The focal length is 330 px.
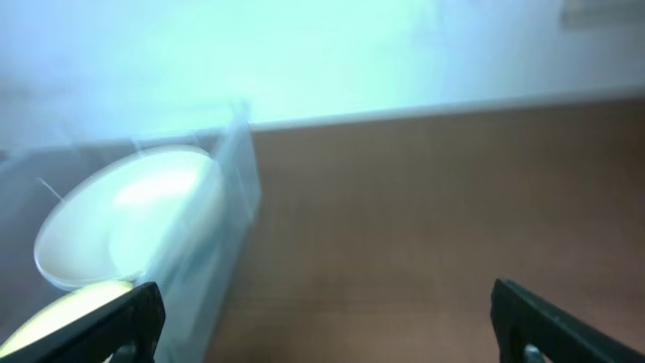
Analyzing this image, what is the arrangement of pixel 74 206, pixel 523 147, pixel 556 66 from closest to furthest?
1. pixel 74 206
2. pixel 523 147
3. pixel 556 66

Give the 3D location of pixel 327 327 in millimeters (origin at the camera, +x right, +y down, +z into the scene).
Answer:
(7, 134, 299)

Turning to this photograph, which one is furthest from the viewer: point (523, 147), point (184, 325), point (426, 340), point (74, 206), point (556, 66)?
point (556, 66)

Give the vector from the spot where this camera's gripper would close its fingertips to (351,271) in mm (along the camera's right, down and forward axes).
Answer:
(34, 61, 250)

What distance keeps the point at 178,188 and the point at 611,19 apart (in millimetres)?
683

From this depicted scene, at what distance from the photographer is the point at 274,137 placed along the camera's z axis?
1.985 feet

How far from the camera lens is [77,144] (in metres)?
0.705

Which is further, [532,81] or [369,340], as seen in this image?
[532,81]

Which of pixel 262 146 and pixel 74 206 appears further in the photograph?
pixel 262 146

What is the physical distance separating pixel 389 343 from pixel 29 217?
56.9 cm

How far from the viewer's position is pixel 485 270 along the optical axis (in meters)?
0.323

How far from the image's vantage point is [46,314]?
0.270 m

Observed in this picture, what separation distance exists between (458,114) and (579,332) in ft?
1.870

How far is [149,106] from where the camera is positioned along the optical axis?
656 millimetres

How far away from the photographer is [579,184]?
399mm

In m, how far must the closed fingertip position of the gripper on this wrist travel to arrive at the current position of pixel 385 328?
0.226

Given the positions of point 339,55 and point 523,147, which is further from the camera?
point 339,55

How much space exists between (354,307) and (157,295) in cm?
24.7

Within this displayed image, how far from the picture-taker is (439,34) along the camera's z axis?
20.78 inches

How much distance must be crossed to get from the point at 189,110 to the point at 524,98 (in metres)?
0.629

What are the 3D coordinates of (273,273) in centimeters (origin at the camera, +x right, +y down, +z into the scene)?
(-5.0, 10.2, 35.6)

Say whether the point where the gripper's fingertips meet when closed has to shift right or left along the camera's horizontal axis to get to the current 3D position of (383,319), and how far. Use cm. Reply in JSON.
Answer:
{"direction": "right", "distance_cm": 5.9}

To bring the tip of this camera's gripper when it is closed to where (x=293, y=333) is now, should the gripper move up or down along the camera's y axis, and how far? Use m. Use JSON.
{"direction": "down", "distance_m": 0.105}

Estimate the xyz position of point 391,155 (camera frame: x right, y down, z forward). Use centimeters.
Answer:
(11.1, -3.8, 50.6)

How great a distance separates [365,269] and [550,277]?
17.5cm

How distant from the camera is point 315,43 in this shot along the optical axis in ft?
1.824

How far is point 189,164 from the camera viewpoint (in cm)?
41.9
